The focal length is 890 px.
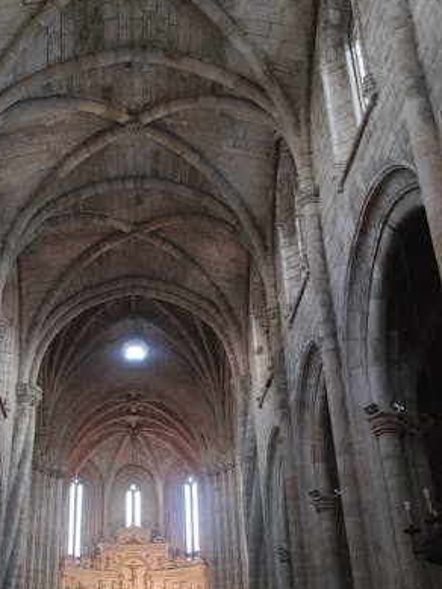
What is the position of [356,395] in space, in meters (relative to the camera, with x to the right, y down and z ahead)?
(1.97, 1.48, 13.31)

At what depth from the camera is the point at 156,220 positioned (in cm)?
2364

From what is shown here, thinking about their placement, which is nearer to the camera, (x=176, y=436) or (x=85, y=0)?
(x=85, y=0)

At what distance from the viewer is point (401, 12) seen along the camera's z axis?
10668mm

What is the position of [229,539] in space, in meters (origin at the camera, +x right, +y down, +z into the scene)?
(0.26, 8.61, 31.64)

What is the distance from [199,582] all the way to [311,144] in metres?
23.9

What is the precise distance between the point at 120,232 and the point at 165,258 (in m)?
2.14

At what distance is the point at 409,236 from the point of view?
12.6 metres

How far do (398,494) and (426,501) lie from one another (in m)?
0.35

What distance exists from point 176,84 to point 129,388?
1761 cm

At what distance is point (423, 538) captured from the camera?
11.6 m

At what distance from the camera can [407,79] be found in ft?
33.3

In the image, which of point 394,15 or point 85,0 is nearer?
point 394,15

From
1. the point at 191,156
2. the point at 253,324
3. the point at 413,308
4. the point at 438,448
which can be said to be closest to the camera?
the point at 413,308

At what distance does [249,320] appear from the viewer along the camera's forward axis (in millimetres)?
24839

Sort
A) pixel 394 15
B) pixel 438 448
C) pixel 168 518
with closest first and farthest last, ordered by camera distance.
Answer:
pixel 394 15 → pixel 438 448 → pixel 168 518

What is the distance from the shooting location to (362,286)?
13267 millimetres

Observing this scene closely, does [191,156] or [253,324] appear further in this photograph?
[253,324]

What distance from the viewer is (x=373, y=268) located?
1279 centimetres

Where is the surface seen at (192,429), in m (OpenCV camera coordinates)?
(-1.12, 5.26, 34.97)

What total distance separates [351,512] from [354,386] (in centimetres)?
179

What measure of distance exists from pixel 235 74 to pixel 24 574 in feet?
61.7

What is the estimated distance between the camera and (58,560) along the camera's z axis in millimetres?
30960
